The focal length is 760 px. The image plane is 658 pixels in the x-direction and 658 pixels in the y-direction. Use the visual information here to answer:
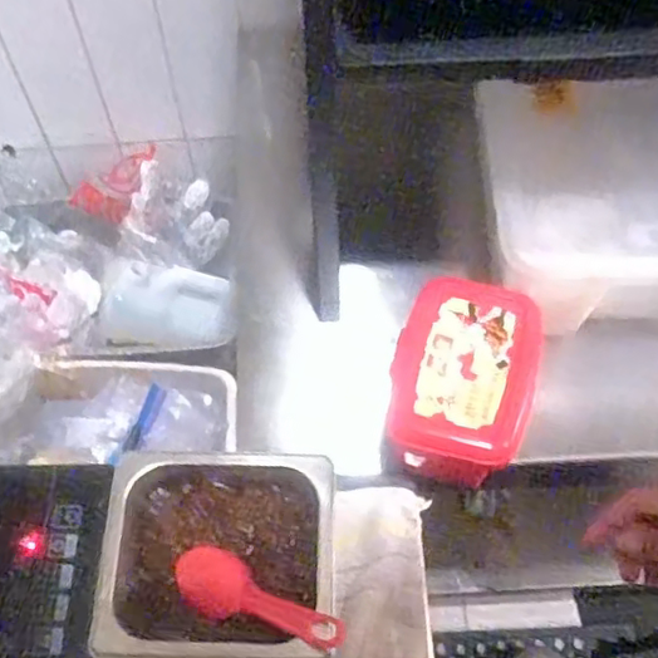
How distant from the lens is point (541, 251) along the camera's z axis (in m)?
0.61

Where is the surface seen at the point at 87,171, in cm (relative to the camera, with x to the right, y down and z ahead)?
(-35.8, -23.0, 112.7)

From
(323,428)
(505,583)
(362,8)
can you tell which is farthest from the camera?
(505,583)

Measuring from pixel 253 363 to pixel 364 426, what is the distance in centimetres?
12.2

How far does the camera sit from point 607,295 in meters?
0.67

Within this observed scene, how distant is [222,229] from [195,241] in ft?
0.14

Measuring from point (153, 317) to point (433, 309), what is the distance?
1.838 feet

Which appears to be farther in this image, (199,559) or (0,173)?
(0,173)

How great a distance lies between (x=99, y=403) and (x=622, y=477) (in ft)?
2.15

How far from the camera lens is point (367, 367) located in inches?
28.95

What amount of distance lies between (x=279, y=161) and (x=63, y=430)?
461mm

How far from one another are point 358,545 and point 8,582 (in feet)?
0.90

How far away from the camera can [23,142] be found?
3.625 ft

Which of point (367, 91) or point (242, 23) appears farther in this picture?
point (242, 23)

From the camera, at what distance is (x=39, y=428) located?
1.03m

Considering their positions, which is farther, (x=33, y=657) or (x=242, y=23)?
(x=242, y=23)

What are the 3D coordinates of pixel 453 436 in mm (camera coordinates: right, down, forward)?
(96, 84, 585)

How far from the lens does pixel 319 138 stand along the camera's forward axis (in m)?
0.59

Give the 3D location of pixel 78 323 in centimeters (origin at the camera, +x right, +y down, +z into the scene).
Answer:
(-35.8, -0.7, 107.2)

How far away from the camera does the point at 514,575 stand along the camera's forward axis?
1216 mm

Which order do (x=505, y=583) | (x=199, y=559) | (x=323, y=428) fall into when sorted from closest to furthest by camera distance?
1. (x=199, y=559)
2. (x=323, y=428)
3. (x=505, y=583)

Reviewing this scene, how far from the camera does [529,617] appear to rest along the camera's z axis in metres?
1.32

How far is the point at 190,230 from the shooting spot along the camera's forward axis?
3.595ft
